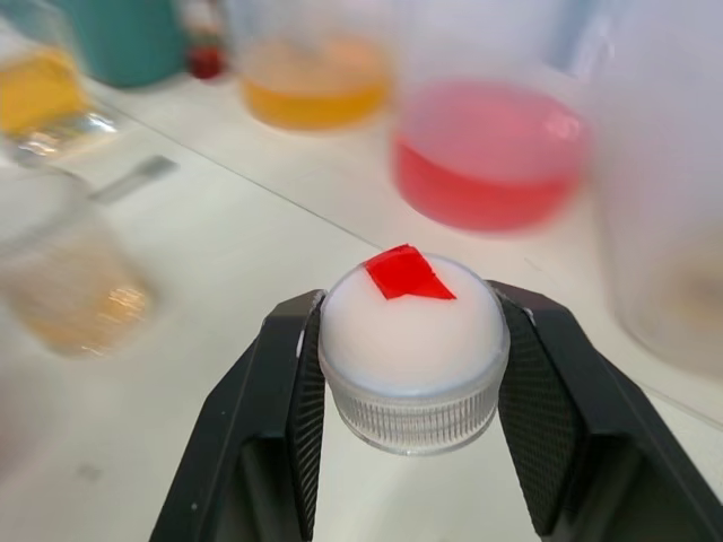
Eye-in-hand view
| less depth (the surface at (599, 358) vs the surface at (129, 305)) | the surface at (599, 358) |
| farther from viewpoint the surface at (99, 281) vs the white cap seen at (411, 340) | the surface at (99, 281) |
| measured depth of the surface at (341, 383) | 3 inches |
